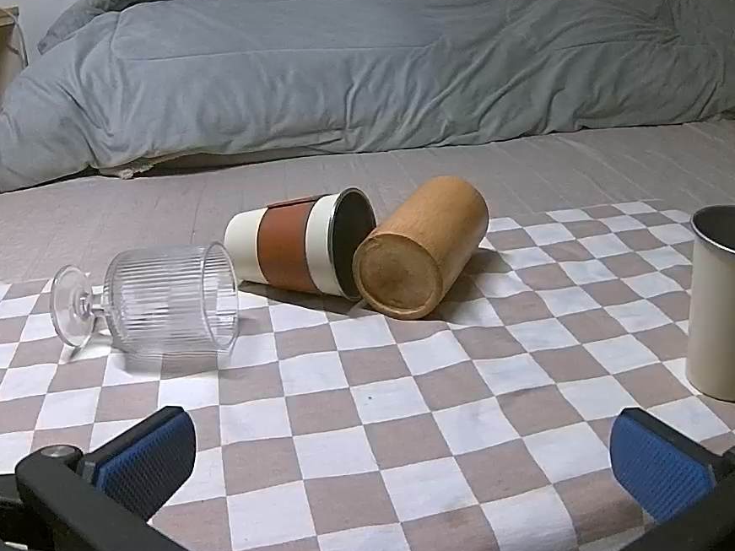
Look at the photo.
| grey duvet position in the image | <405, 55> |
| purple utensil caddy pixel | can't see any purple utensil caddy |
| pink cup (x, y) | can't see any pink cup |
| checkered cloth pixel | <405, 409> |
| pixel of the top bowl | not in the image |
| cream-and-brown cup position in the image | <299, 240> |
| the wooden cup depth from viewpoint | 0.416 m |
